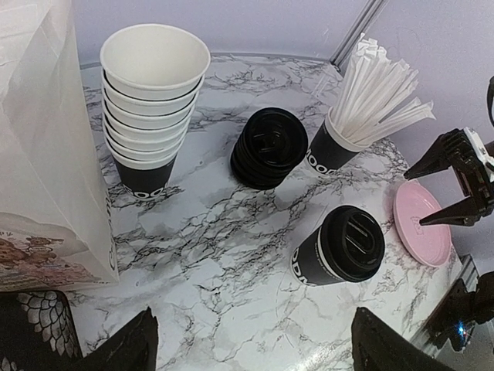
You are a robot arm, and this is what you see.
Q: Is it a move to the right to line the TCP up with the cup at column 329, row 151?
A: yes
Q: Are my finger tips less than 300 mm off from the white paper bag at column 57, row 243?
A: yes
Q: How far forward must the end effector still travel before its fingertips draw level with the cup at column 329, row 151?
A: 325 mm
